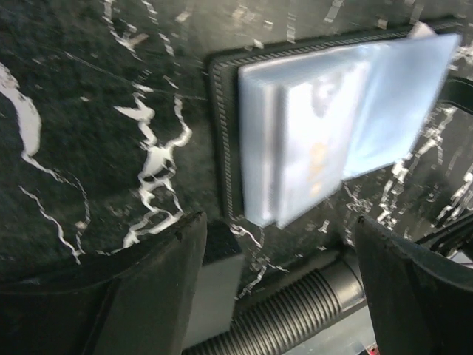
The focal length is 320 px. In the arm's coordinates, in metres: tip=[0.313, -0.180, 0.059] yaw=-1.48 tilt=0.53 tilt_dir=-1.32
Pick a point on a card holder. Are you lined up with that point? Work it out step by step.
Card holder: pixel (465, 94)
Going straight down, the gripper lands at: (251, 179)
Offset right in the picture: about 0.165 m
Offset up in the picture: about 0.003 m
Picture right, in the arm's axes = (cos(yaw), sin(yaw)) = (cos(-1.48), sin(-1.48)) = (0.091, -0.996)
Picture up, in the arm's axes = (-sin(yaw), cos(yaw)) = (0.996, 0.091)
Move = offset right * picture right + offset up * picture up = 0.165 * (0.091, -0.996) + 0.003 * (0.996, 0.091) = (0.018, -0.164) m
Target = tip + move = (0.313, -0.180) + (0.018, -0.164) = (0.331, -0.344) m
Length of the move = sqrt(0.018^2 + (-0.164)^2) = 0.165 m
Lined up (within 0.02 m)? 0.165 >= 0.02, so no
